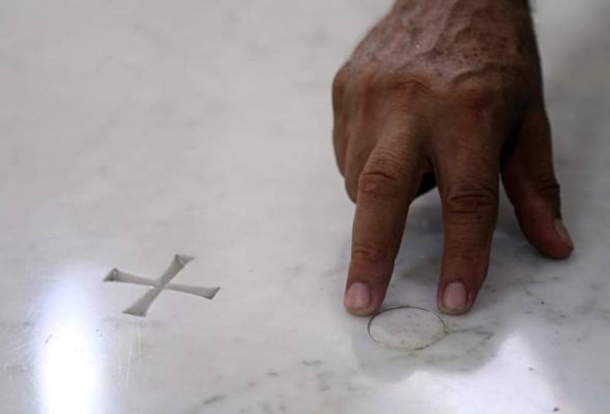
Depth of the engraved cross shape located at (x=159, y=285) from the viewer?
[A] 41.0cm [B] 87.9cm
[A]
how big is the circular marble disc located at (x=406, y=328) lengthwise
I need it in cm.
2.4cm.
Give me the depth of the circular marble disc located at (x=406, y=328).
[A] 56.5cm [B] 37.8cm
[B]
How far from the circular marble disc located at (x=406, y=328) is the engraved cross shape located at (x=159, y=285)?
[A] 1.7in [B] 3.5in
[B]
